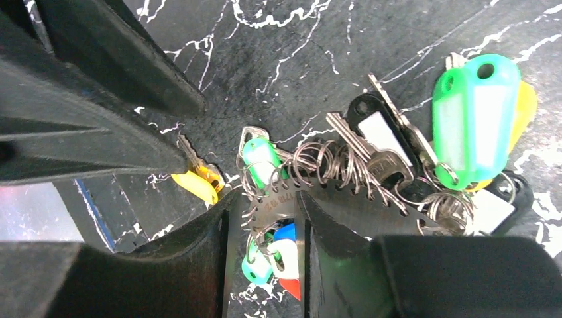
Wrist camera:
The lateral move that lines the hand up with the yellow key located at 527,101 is 4 inches right.
